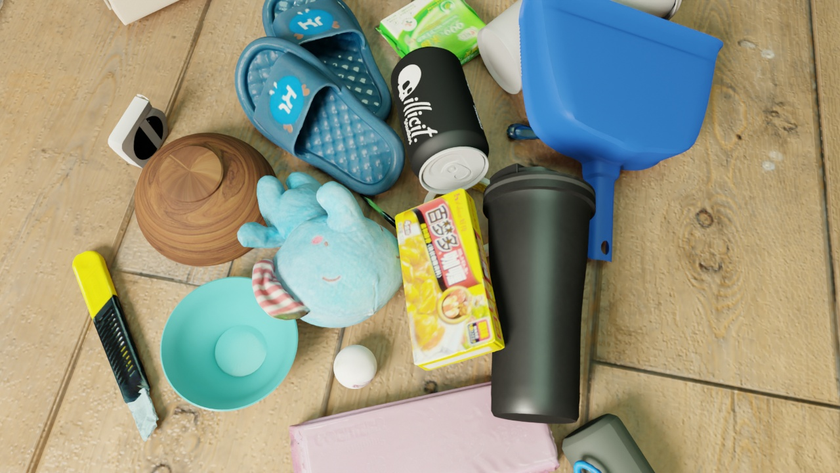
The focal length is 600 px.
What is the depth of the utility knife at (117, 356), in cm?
57.2
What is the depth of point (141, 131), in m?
0.62
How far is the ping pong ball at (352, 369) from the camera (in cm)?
56.2
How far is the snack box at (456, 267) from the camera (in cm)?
53.5
